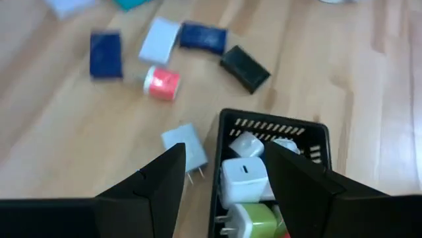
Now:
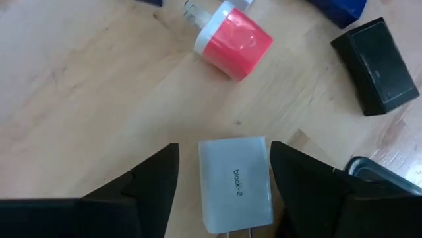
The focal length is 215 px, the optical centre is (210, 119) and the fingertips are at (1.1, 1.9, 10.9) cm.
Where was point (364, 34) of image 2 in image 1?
[230, 55]
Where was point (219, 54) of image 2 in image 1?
[156, 91]
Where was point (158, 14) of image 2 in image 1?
[123, 85]
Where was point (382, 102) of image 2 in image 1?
[251, 85]
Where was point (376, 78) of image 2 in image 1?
[244, 74]
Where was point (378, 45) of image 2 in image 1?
[239, 58]
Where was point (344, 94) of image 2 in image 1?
[235, 87]
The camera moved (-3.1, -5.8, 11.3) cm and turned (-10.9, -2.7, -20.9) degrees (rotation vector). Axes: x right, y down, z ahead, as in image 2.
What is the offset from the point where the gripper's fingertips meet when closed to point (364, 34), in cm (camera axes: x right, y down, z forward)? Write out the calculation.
In image 1: (230, 55)
Lens distortion: small
Corrected for the turn = (230, 55) rotated by (10.9, 2.7, 20.9) degrees = (273, 22)
Shift in x = 273 − 364 = -91 px
Pixels from centre = 273 − 210 = 63 px
Depth = (focal length × move right − pixels from centre × move ahead) ÷ shift = (215 × (-3.1) − 63 × 11.3) ÷ (-91) = (-666.5 − 711.9) ÷ (-91) = -1378.4 ÷ (-91) = 15.1 cm
Right of the camera = (x − centre x) × depth ÷ focal length = (364 − 210) × 15.1 ÷ 215 = 10.8 cm
Down from the camera = (y − centre y) × depth ÷ focal length = (34 − 119) × 15.1 ÷ 215 = -6.0 cm
From the fingertips = (right, down, depth) − fingertips = (10.8, -6.0, 15.1) − (1.1, 1.9, 10.9) = (9.7, -7.9, 4.2) cm
Between the fingers? no
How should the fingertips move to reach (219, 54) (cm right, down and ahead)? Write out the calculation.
In image 1: (156, 91)
Lens distortion: small
Corrected for the turn = (156, 91) rotated by (10.9, 2.7, 20.9) degrees = (186, 32)
Shift in x = 186 − 219 = -33 px
Pixels from centre = 186 − 210 = -24 px
Depth = (focal length × move right − pixels from centre × move ahead) ÷ shift = (215 × (-3.1) − (-24) × 11.3) ÷ (-33) = (-666.5 − (-271.2)) ÷ (-33) = -395.3 ÷ (-33) = 12.0 cm
Right of the camera = (x − centre x) × depth ÷ focal length = (219 − 210) × 12.0 ÷ 215 = 0.5 cm
Down from the camera = (y − centre y) × depth ÷ focal length = (54 − 119) × 12.0 ÷ 215 = -3.6 cm
From the fingertips = (right, down, depth) − fingertips = (0.5, -3.6, 12.0) − (1.1, 1.9, 10.9) = (-0.6, -5.5, 1.1) cm
Between the fingers? no
